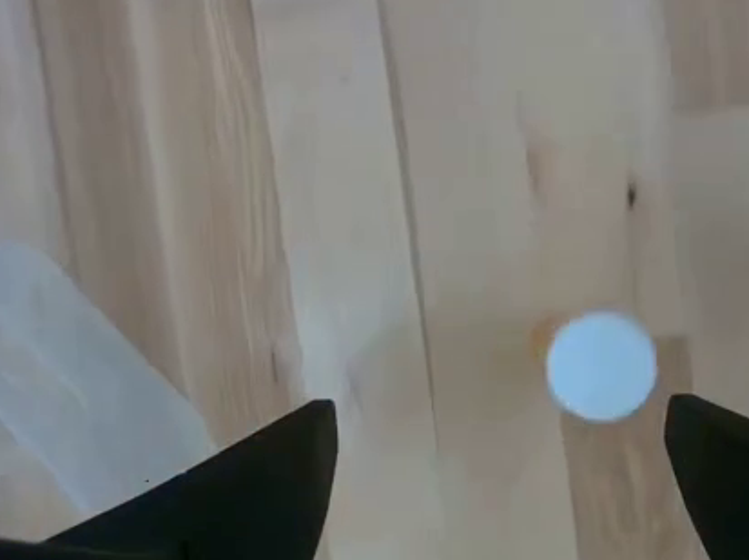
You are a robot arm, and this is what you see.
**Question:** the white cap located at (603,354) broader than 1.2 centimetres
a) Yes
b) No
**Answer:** a

